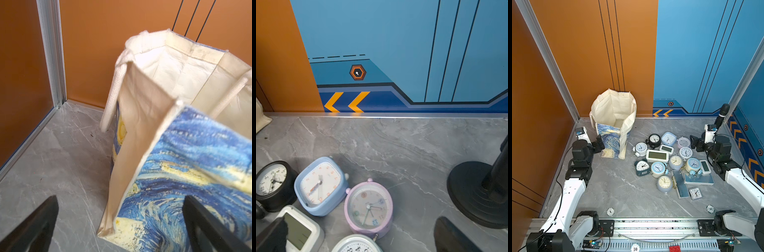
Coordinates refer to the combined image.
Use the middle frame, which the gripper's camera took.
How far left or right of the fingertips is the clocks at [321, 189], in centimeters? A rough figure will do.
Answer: Left 8cm
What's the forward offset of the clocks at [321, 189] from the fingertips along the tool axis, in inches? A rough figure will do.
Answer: 7in
